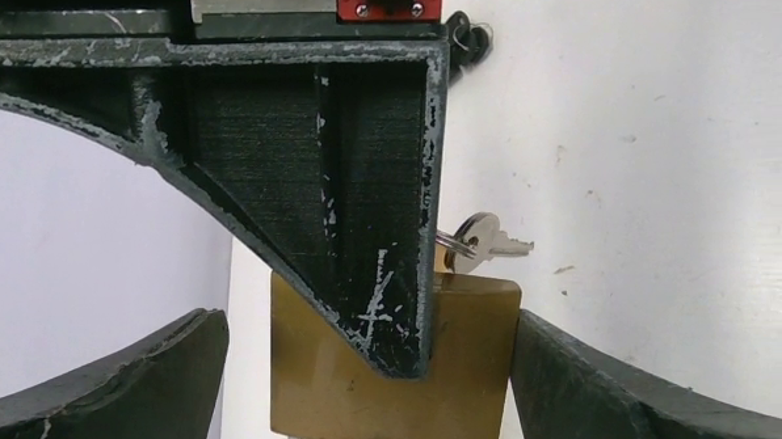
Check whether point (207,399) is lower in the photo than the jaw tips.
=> Yes.
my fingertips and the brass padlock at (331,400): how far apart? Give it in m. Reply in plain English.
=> The distance from the fingertips to the brass padlock at (331,400) is 0.025 m.
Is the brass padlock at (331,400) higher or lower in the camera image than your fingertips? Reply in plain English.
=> In the camera image, the brass padlock at (331,400) appears lower than the fingertips.
